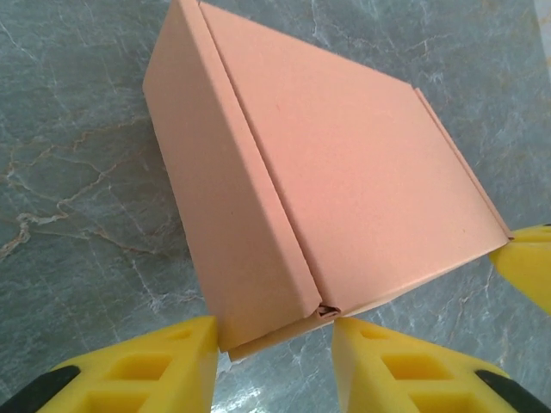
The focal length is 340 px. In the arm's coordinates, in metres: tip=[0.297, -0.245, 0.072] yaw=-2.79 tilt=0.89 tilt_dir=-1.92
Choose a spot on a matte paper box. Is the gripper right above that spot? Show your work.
Matte paper box: pixel (328, 195)
Going straight down, the gripper lands at: (187, 312)
Gap right in the picture: about 0.009 m
Gap up in the picture: about 0.037 m
Picture right, in the arm's axes = (cos(yaw), sin(yaw)) = (cos(-2.79), sin(-2.79)) = (-0.939, -0.344)
Picture up, in the arm's axes = (-sin(yaw), cos(yaw)) = (0.344, -0.939)
Move = gap right * picture right + gap up * picture up = 0.009 * (-0.939, -0.344) + 0.037 * (0.344, -0.939) = (0.004, -0.038) m
New position = tip + move = (0.297, -0.245) + (0.004, -0.038) = (0.301, -0.283) m
Distance to move = sqrt(0.004^2 + (-0.038)^2) = 0.038 m
Lined up (within 0.02 m)? 0.038 >= 0.02, so no
